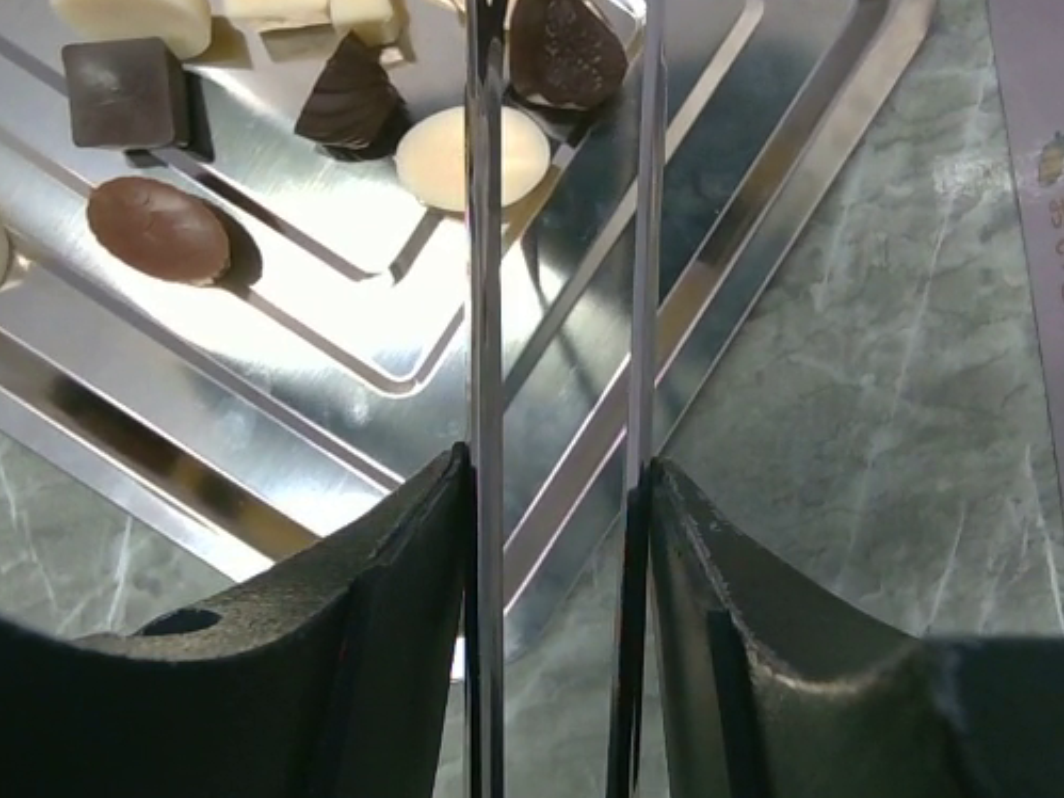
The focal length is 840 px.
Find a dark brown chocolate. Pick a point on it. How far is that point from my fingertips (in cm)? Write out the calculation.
Where the fingertips would meet: pixel (558, 473), depth ~ 14.9 cm
Dark brown chocolate: pixel (152, 225), depth ~ 21.7 cm
Ahead = object depth - fingertip depth = 21.7 - 14.9 = 6.8 cm
Right of the fingertips ~ -10.9 cm
Down from the fingertips ~ -5.7 cm
Total distance = sqrt(ahead**2 + right**2 + down**2) = sqrt(6.8**2 + (-10.9)**2 + (-5.7)**2) = 14.1 cm
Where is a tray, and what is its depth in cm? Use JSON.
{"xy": [246, 417], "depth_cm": 23.5}
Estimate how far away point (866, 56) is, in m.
0.229
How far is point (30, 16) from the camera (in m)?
0.232
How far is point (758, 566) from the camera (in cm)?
9.5
